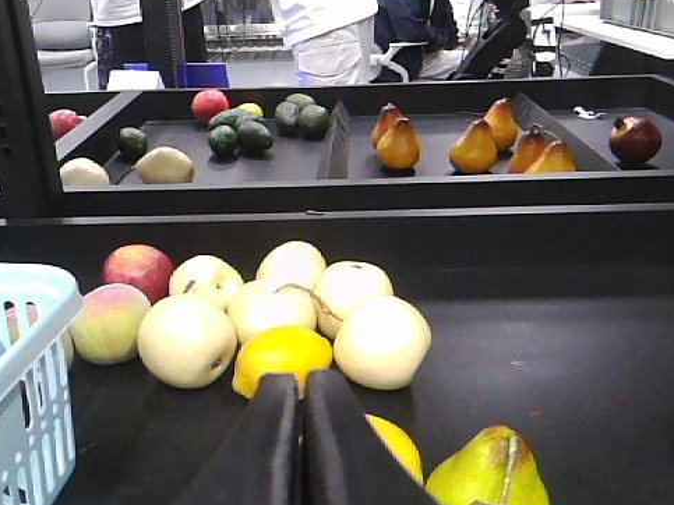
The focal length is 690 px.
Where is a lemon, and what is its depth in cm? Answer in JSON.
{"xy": [293, 349], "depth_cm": 57.7}
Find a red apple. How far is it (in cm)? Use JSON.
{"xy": [635, 138], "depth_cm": 113.4}
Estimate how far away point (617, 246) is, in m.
0.816
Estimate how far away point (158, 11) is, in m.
2.076
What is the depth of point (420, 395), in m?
0.600
